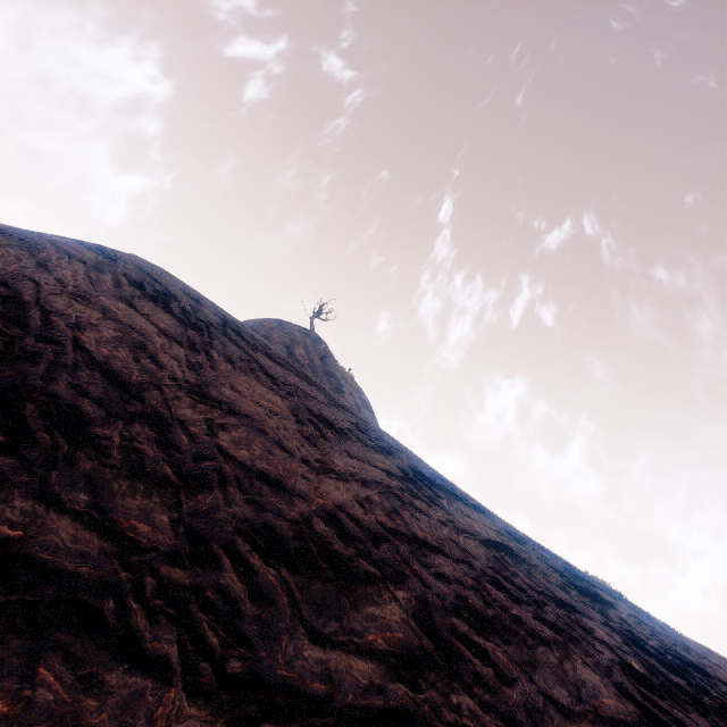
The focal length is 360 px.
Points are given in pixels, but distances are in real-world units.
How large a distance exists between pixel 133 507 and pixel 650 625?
10466mm

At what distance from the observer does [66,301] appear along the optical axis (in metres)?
6.80

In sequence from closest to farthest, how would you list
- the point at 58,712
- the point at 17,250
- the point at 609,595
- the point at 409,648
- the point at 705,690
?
the point at 58,712, the point at 409,648, the point at 705,690, the point at 17,250, the point at 609,595

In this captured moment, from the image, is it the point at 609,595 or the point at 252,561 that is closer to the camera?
the point at 252,561

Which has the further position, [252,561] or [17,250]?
[17,250]

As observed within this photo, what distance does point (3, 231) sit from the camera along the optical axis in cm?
759

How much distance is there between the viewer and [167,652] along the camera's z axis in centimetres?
285

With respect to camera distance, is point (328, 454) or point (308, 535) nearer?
point (308, 535)

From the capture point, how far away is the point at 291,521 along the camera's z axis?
17.2 ft

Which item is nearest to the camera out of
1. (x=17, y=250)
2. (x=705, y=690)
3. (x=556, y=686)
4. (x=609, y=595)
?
(x=556, y=686)

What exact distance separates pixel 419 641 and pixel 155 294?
31.7 feet

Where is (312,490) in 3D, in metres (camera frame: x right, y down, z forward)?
(-0.87, 2.18, 6.26)

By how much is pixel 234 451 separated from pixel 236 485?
0.86 metres

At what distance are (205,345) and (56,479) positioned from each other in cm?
552

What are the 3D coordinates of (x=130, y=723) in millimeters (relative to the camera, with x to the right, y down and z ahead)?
(-1478, 2276, 2301)

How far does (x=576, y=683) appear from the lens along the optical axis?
4695 mm

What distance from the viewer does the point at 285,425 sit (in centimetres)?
794

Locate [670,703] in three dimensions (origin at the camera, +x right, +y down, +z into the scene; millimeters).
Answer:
(4402, 4873, 5207)

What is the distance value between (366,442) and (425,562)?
13.0ft

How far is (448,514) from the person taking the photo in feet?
25.8

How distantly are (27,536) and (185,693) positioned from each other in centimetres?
188

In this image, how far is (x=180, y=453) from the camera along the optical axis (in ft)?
17.4

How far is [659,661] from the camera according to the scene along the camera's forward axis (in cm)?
627
